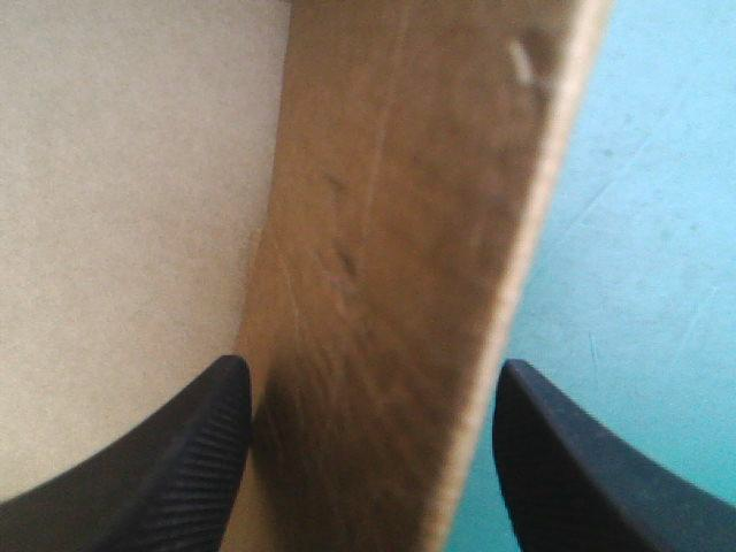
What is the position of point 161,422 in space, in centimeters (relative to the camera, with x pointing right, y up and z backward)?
(-3.2, -2.7, -8.9)

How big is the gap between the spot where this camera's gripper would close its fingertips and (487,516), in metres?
0.09

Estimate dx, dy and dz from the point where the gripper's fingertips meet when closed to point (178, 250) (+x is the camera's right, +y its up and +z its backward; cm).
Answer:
(-5.5, 3.2, -4.0)

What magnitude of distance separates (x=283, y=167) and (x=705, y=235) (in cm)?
11.7

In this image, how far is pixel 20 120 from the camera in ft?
0.51

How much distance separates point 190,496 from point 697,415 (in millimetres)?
153

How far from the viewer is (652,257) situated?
161mm

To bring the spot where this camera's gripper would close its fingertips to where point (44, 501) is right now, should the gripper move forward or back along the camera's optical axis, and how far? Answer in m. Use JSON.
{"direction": "back", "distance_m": 0.055}

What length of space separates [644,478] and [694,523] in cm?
1.1

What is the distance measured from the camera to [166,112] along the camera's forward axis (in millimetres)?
153

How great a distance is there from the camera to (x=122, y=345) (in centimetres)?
17.0

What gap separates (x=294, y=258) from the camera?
12.6 cm

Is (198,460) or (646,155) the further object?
(646,155)

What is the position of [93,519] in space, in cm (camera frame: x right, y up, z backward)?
(-3.0, -3.0, -6.4)

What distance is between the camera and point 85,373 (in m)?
0.17

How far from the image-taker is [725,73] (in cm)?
14.8

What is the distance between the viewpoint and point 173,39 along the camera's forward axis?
14.9 cm

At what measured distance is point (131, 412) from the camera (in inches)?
6.87

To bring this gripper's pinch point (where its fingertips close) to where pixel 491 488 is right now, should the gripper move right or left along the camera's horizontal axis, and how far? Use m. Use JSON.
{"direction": "right", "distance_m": 0.038}

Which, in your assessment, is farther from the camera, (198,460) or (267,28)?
(267,28)

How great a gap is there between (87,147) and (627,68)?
145 mm

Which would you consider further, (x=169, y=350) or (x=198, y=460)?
(x=169, y=350)

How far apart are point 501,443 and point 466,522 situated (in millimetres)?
84

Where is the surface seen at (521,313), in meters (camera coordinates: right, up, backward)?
(0.045, -0.019, -0.167)

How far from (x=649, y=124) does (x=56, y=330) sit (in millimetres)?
177
